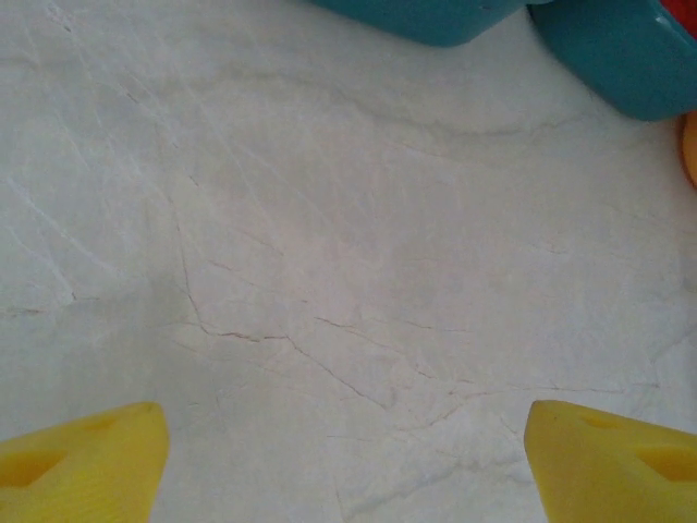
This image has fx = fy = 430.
the spot at [231, 48] camera distance (cm)	18.6
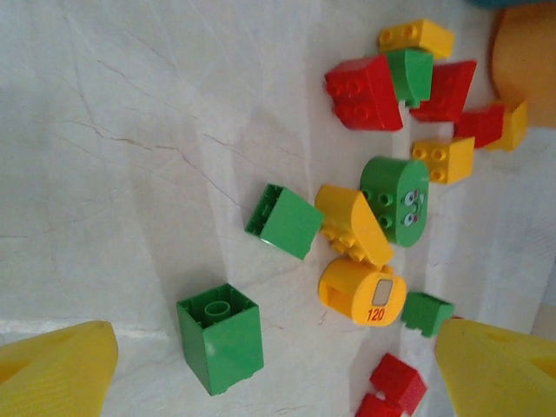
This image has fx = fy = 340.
the spot at [374, 156] camera distance (cm)	25.1
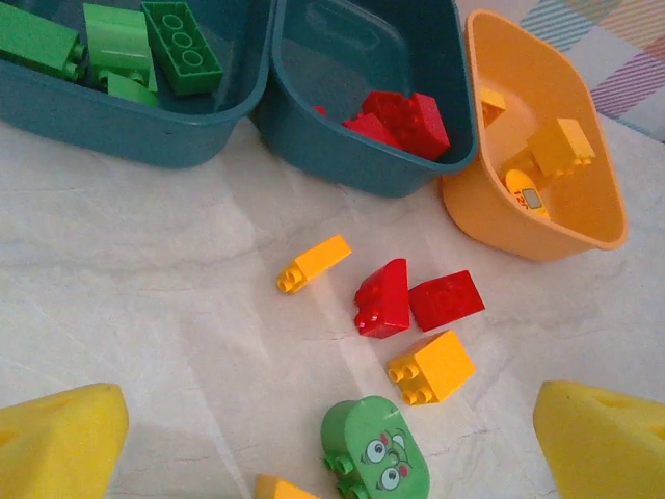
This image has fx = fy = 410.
the spot at [114, 28] camera distance (cm)	22.6
